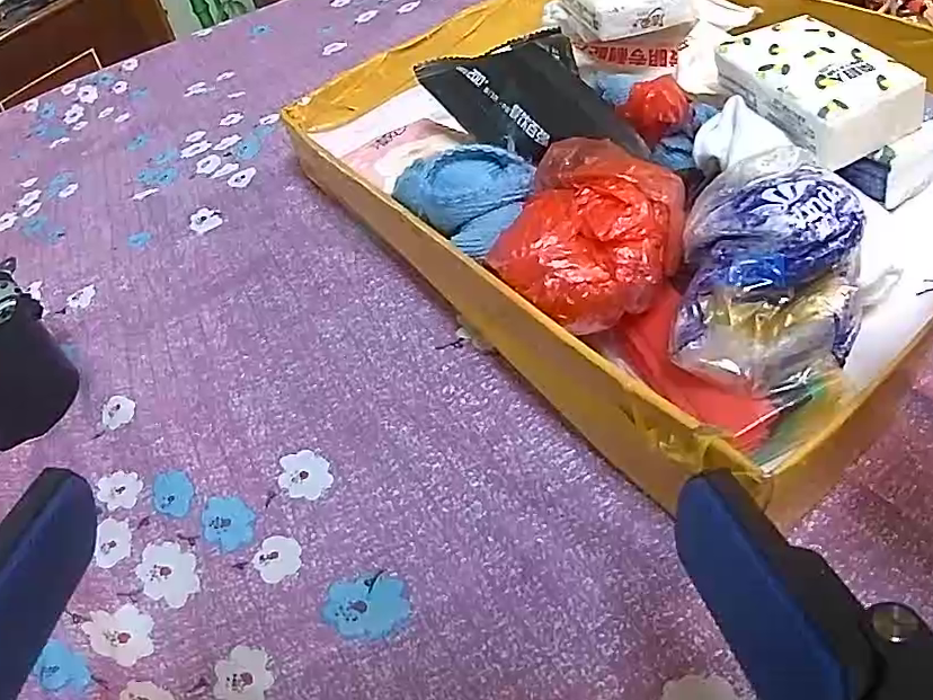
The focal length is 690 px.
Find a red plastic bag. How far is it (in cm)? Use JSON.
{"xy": [592, 247], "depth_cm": 19.3}
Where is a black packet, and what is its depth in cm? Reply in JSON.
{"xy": [523, 94], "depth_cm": 26.7}
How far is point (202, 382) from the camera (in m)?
0.27
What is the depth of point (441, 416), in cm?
22.0
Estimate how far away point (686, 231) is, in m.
0.19
